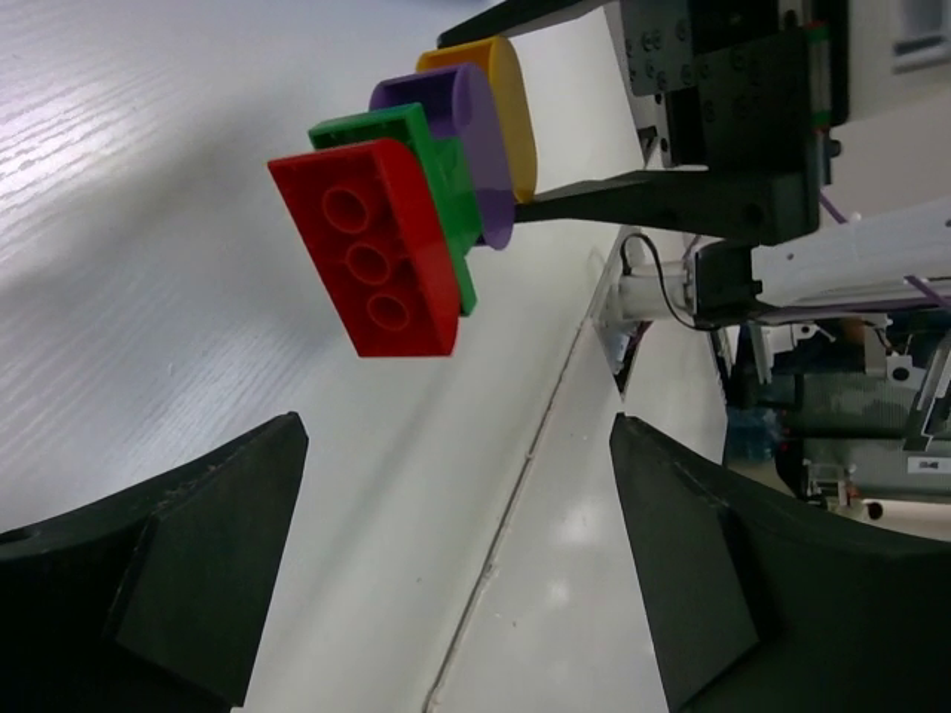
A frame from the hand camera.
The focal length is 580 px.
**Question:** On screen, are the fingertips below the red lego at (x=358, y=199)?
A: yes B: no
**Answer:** A

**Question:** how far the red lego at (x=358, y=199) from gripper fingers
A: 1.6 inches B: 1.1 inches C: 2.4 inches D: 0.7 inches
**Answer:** C

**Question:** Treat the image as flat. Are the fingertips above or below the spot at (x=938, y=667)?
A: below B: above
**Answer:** B

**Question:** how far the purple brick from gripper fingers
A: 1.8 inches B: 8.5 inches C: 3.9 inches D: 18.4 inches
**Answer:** C

